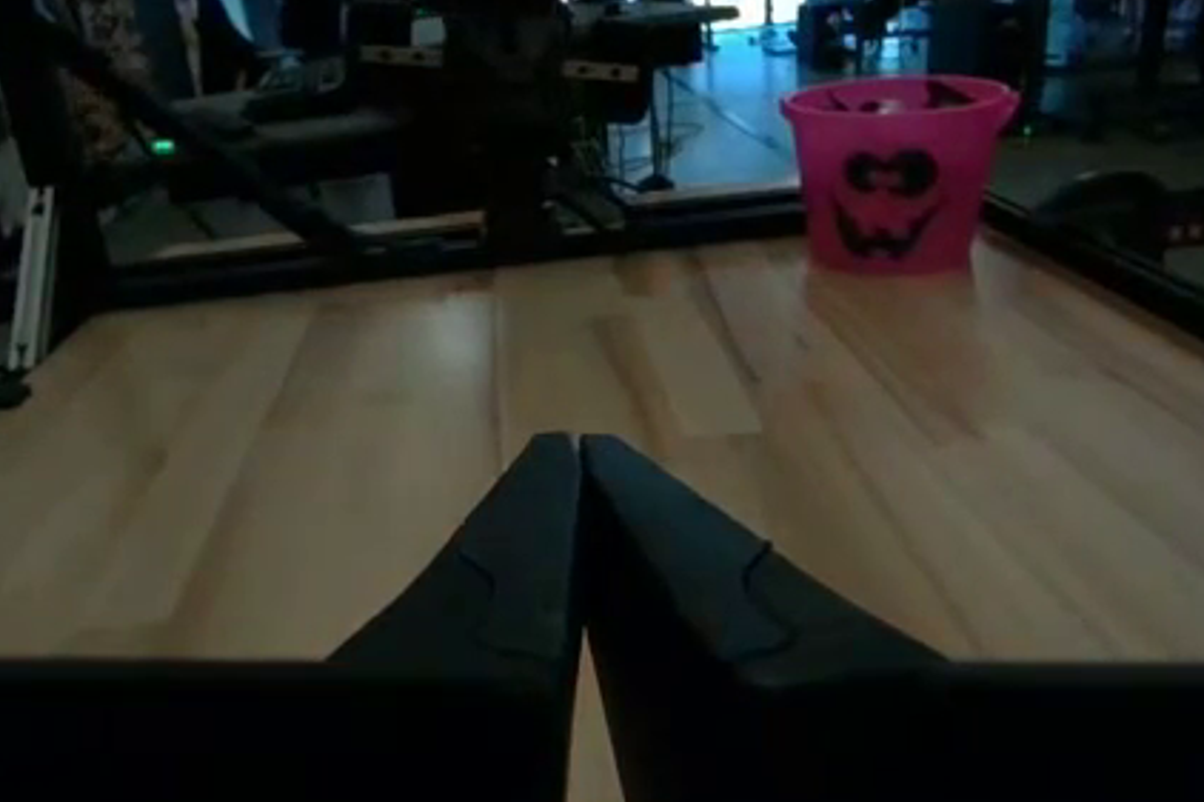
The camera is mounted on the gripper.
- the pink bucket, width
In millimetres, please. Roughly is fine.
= 119
